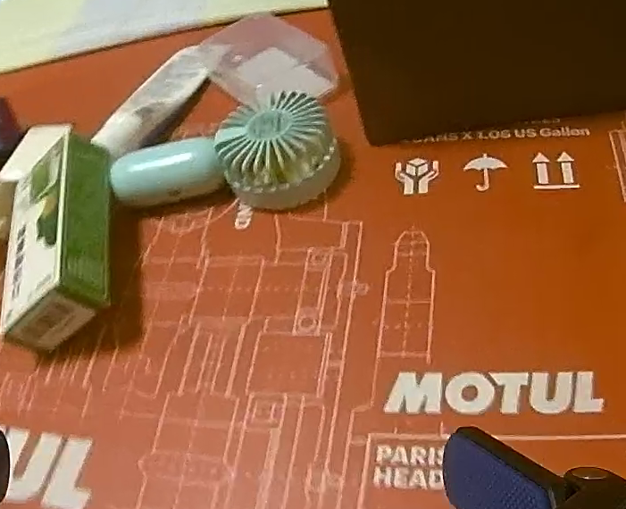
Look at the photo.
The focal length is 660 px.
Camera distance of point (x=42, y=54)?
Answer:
around 53.6cm
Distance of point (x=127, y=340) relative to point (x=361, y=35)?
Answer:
around 18.9cm
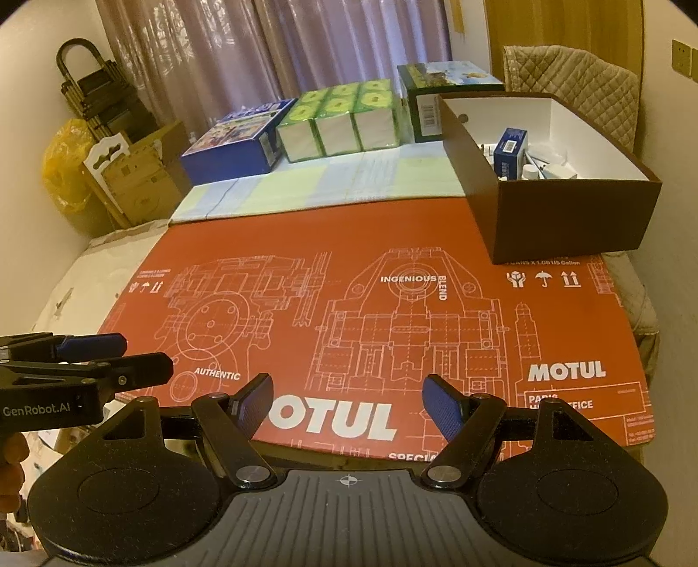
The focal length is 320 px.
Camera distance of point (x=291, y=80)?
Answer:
around 137.5cm
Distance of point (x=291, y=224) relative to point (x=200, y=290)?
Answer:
around 18.3cm
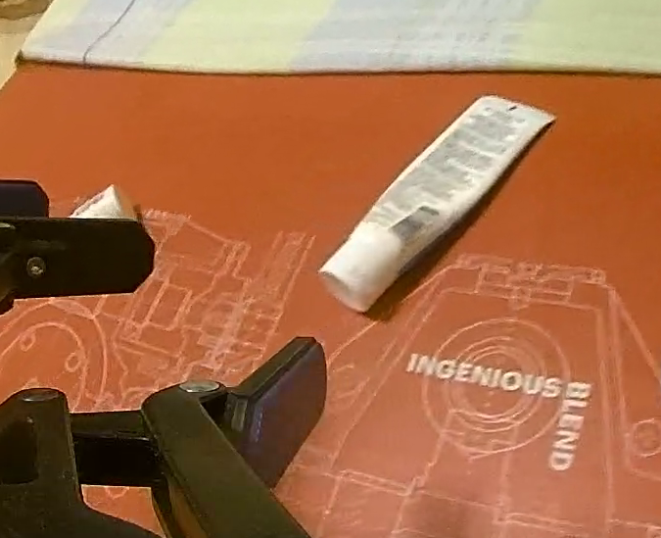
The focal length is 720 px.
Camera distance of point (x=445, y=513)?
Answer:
around 27.6cm
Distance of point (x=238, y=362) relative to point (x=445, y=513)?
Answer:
around 12.9cm
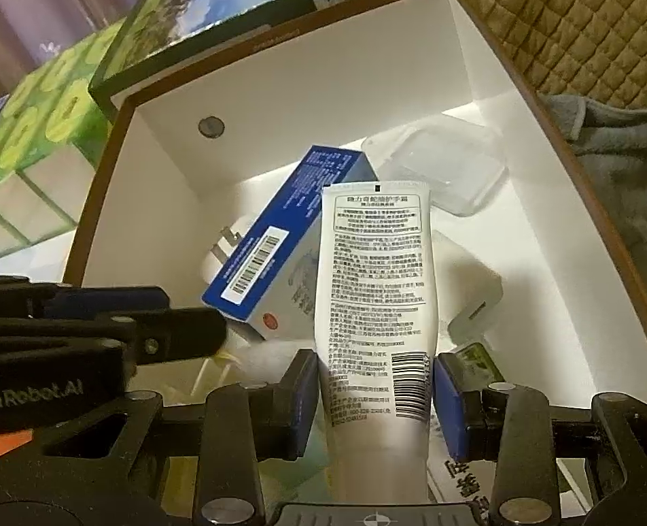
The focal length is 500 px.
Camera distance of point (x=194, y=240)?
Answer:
around 39.3cm
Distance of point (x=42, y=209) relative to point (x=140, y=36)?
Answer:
around 21.0cm
